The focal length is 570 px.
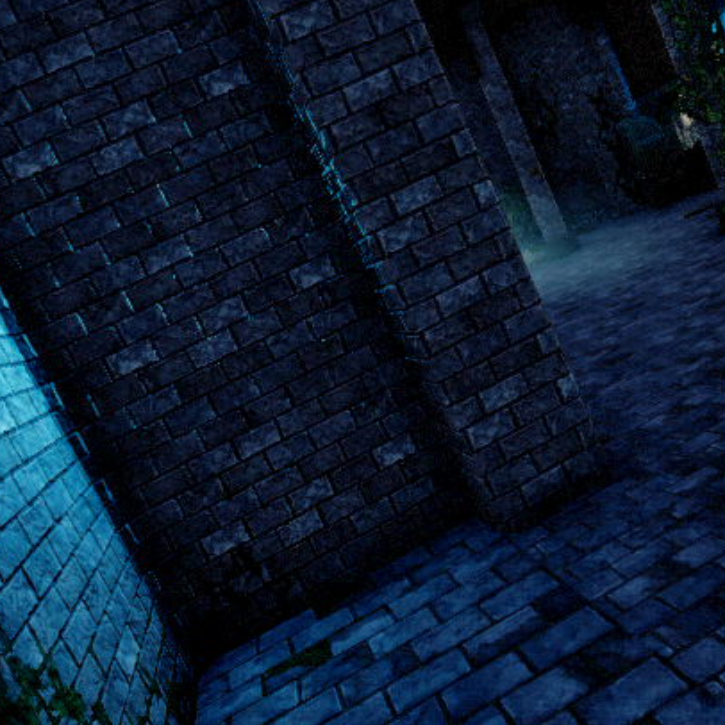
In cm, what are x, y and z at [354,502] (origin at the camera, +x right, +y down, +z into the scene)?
(-8, 111, 457)

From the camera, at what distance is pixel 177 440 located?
4.21 metres

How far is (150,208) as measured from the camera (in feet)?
13.3

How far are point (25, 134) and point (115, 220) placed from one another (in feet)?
2.72

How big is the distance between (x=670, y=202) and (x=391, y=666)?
54.4 ft

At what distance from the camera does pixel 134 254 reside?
4051 mm

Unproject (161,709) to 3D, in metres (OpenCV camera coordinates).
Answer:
(-1.21, 2.07, 3.36)

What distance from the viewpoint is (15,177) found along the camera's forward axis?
3828 millimetres

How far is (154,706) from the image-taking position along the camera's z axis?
329cm

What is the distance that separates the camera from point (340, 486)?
4531mm

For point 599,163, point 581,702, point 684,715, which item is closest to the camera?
point 684,715

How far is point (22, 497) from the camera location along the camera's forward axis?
2892 mm

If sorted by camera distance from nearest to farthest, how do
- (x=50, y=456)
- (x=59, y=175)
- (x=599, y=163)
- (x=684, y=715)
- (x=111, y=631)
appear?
1. (x=684, y=715)
2. (x=111, y=631)
3. (x=50, y=456)
4. (x=59, y=175)
5. (x=599, y=163)

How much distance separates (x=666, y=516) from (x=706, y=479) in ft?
1.50

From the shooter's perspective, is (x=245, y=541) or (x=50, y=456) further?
(x=245, y=541)

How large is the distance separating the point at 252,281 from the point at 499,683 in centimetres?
301

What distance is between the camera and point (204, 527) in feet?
14.1

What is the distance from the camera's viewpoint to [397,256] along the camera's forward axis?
3999mm

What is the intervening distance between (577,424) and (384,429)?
4.71 ft

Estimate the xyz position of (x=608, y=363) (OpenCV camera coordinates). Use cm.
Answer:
(281, 0, 687)

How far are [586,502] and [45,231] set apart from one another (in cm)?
438

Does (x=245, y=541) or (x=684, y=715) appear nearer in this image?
(x=684, y=715)
